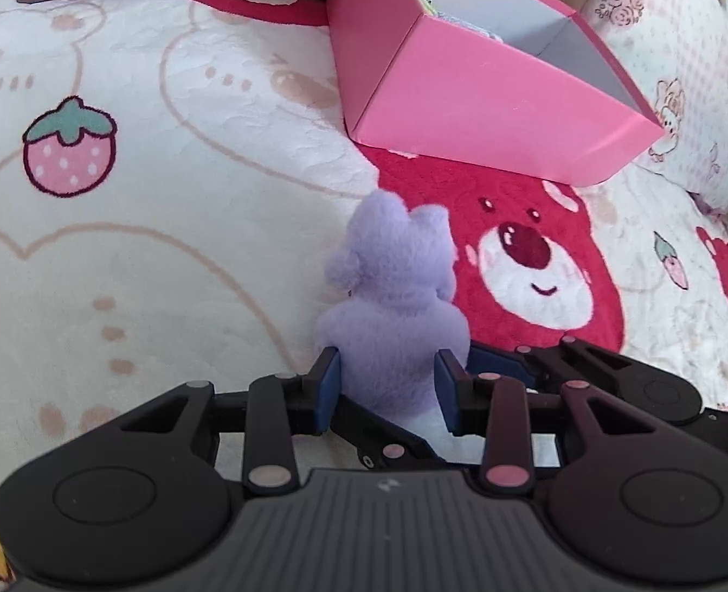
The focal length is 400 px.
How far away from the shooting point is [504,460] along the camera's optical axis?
66 millimetres

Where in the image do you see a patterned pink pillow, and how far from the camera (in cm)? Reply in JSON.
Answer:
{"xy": [681, 65], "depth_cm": 39.4}

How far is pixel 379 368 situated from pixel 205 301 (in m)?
0.09

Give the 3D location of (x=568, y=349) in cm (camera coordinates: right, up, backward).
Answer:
(9.9, -2.8, -18.0)

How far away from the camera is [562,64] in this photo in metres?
0.39

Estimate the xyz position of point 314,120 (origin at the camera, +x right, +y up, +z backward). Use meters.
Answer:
(-0.035, 0.120, -0.259)

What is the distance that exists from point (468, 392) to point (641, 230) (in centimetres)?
41.9

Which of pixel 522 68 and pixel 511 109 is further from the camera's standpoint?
pixel 511 109

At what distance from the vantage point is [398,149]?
10.94 inches

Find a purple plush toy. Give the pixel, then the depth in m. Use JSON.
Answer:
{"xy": [393, 310], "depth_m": 0.161}

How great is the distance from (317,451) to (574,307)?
0.22m

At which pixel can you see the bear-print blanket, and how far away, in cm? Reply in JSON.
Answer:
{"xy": [166, 255], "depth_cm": 17.7}

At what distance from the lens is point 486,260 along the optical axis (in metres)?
0.26

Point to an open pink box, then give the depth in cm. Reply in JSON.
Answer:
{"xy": [491, 109], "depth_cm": 24.5}

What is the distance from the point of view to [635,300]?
0.32m

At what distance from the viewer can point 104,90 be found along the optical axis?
0.645 feet

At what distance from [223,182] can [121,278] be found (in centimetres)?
7.9

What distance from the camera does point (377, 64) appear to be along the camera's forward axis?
218 millimetres

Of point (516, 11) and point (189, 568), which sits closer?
point (189, 568)

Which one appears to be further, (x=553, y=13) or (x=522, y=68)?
(x=553, y=13)

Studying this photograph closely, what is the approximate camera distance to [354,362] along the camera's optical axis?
5.98 inches
